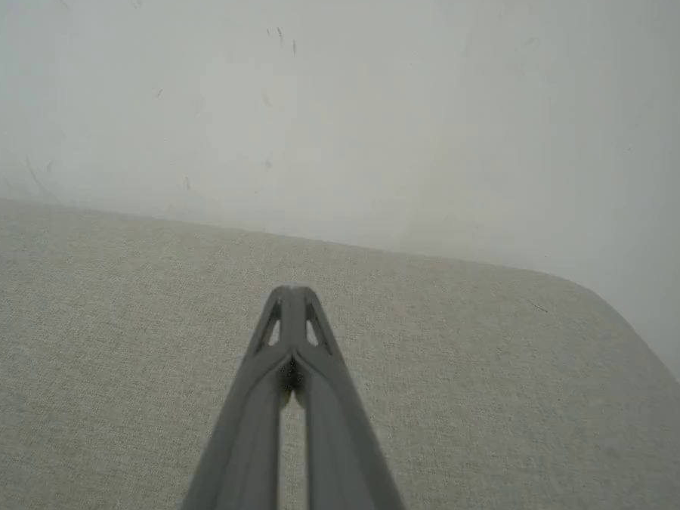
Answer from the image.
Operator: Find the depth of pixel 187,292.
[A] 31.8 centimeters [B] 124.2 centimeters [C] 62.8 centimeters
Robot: A
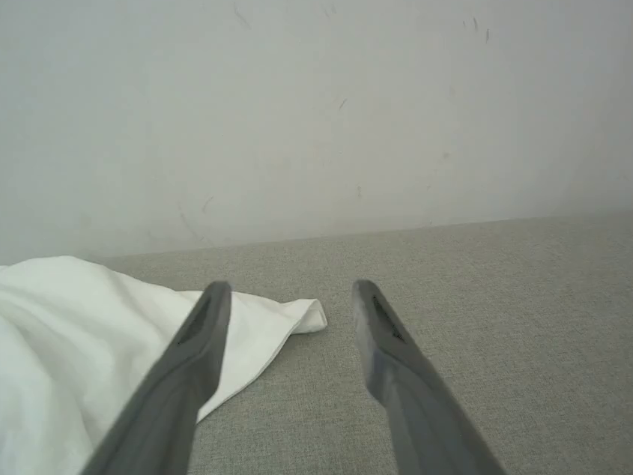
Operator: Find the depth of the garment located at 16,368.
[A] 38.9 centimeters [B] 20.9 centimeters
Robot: B
